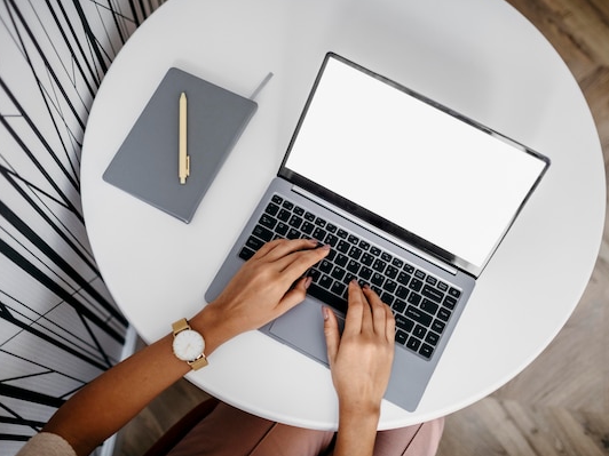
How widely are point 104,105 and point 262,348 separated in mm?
501

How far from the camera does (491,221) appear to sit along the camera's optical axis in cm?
78

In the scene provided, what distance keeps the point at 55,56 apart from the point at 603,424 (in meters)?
1.58

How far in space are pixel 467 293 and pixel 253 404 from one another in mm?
372

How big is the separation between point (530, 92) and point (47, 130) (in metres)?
0.81

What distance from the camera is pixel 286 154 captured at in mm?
834

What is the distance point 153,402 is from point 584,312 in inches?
48.4

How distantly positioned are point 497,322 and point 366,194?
0.29 metres

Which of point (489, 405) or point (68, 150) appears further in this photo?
point (489, 405)

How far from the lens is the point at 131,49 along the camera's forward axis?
37.0 inches

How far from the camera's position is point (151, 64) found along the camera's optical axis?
0.94 m

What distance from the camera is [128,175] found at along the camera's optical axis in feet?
2.83

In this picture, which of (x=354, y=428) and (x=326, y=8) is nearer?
(x=354, y=428)

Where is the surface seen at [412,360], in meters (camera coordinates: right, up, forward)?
(0.17, -0.20, 0.81)

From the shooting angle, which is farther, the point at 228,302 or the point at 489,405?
the point at 489,405

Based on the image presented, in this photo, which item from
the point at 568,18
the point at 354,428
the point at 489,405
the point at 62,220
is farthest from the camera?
the point at 568,18

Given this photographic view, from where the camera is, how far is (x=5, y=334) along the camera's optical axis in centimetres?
78

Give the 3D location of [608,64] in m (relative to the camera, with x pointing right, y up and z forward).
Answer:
(0.98, 0.53, 1.71)

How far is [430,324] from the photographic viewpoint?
817 millimetres

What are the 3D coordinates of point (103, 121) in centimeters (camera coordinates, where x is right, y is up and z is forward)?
(-35, 18, 90)

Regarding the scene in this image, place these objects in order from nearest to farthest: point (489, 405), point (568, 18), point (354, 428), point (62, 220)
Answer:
1. point (354, 428)
2. point (62, 220)
3. point (489, 405)
4. point (568, 18)

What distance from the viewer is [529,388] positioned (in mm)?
1463

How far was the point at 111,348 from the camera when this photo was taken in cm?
133
